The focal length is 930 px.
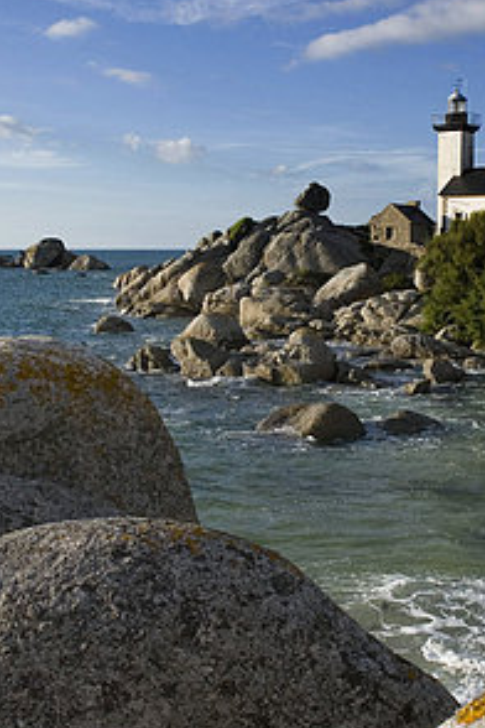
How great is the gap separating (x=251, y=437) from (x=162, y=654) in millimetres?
23507

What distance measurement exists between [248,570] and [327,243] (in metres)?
72.1

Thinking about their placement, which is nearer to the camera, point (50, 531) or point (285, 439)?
point (50, 531)

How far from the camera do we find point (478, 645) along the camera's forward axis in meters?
12.7

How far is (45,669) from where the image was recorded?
11.8ft

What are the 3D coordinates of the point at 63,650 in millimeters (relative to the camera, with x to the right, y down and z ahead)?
(-697, 1112, 3620)

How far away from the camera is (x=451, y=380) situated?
36.8 metres

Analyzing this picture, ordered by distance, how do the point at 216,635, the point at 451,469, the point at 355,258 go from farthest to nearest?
1. the point at 355,258
2. the point at 451,469
3. the point at 216,635

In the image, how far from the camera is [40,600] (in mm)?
3766

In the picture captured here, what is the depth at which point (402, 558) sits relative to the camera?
54.4ft

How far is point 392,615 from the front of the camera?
45.2 ft

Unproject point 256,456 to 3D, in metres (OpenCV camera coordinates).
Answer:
(0.37, 2.47, 24.64)

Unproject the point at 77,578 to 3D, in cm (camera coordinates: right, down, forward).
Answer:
(-67, 88, 382)

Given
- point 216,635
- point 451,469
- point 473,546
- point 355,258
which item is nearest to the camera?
point 216,635

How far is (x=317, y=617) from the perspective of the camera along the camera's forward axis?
12.6 feet

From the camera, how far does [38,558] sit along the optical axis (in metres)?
3.97

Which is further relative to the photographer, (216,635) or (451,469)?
(451,469)

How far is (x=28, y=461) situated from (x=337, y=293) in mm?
54991

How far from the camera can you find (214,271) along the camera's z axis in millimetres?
73118

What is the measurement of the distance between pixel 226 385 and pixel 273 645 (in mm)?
32958

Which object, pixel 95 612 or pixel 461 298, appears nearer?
pixel 95 612

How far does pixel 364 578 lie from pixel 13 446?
33.1 feet

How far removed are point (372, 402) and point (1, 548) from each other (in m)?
29.4
